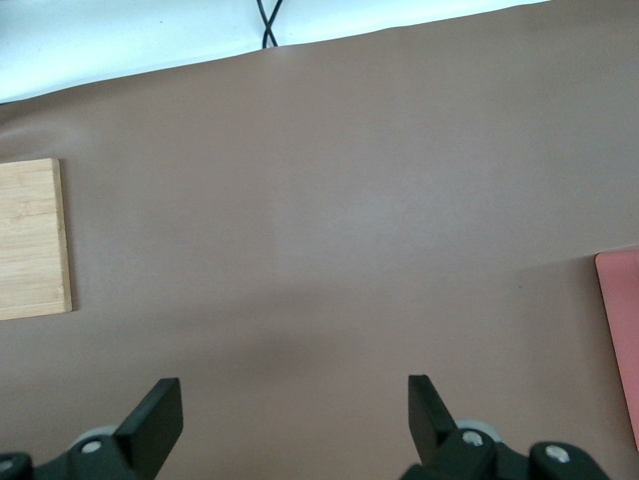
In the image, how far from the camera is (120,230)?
1.962 feet

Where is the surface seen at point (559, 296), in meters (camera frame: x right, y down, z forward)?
(0.353, 0.082, 0.569)

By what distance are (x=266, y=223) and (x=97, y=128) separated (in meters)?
0.31

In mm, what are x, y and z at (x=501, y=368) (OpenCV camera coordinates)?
(266, 188, 569)

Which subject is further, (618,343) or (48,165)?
(48,165)

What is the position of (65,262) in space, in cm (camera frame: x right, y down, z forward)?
(-39.3, 3.2, 58.6)

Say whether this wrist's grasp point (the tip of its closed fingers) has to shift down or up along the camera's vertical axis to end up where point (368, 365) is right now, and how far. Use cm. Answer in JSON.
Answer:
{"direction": "down", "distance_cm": 12.5}

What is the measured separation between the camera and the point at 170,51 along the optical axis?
610 mm

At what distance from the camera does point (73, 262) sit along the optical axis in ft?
1.96

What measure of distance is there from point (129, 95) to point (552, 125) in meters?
0.66

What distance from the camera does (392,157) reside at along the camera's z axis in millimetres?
585

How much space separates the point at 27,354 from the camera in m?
0.59

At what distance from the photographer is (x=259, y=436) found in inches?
22.80

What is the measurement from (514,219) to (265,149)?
392 millimetres

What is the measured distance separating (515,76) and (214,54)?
18.41 inches

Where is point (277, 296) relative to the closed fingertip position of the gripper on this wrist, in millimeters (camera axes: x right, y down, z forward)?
(-57, 23, 422)

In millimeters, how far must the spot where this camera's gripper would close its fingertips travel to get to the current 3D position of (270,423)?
472

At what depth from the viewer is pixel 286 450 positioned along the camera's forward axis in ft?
1.89

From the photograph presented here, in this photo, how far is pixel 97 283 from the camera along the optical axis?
596 millimetres

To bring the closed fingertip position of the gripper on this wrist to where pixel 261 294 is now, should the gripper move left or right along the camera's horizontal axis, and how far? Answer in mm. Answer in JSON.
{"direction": "left", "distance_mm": 82}

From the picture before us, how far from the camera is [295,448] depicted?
1.891 feet

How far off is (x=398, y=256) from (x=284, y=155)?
0.23 m

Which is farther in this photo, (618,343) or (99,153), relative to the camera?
(99,153)

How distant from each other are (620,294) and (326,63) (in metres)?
0.54
